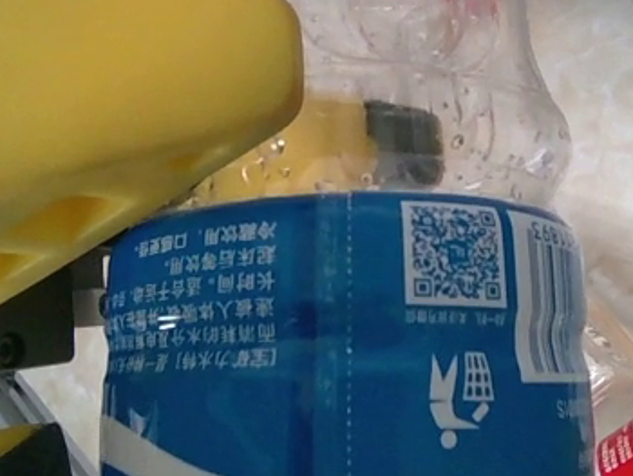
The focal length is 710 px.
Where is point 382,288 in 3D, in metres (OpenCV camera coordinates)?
(0.007, 0.005, 0.076)

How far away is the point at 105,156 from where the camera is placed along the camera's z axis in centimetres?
6.7

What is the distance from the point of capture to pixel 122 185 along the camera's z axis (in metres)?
0.07

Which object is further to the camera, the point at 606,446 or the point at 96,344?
the point at 96,344

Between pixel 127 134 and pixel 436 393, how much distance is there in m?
0.04

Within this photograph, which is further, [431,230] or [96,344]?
[96,344]

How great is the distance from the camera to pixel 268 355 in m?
0.08

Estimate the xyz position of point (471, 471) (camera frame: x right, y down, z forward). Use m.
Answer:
(0.016, 0.024, 0.075)

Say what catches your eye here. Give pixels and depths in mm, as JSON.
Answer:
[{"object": "blue-labelled bottle", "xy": [339, 435], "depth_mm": 74}]

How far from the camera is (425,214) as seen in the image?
0.255 ft

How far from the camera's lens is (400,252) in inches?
3.00

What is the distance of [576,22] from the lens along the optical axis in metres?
0.33

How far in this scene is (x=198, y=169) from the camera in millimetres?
78

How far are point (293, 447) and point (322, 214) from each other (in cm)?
2.4

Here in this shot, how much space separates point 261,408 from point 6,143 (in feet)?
0.12

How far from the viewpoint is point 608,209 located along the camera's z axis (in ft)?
1.01

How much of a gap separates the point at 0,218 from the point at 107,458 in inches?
1.31

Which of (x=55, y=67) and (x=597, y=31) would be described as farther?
(x=597, y=31)
